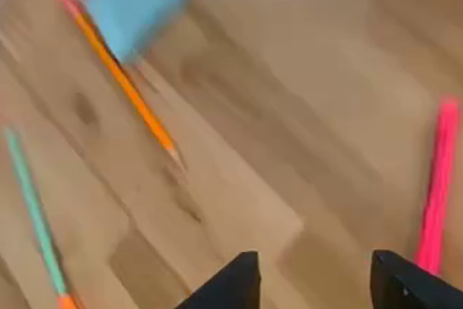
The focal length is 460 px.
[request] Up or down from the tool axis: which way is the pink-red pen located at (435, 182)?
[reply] down
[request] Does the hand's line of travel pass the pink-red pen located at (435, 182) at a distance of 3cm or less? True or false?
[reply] false
